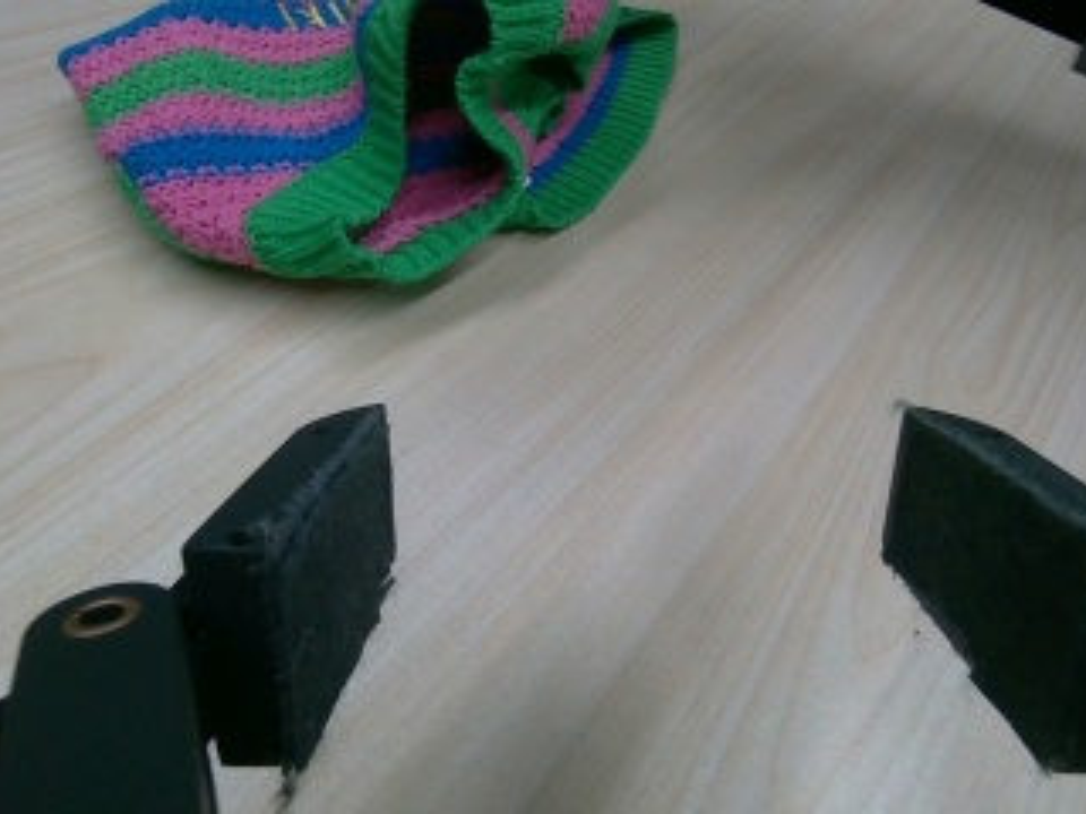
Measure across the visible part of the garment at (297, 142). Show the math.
True span ≈ 15.9 cm
Edge pixels: (96, 142), (643, 142)
Span in pixels = 643 - 96 = 547 px
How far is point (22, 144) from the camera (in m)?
0.200
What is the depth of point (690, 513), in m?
0.165
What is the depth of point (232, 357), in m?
0.170
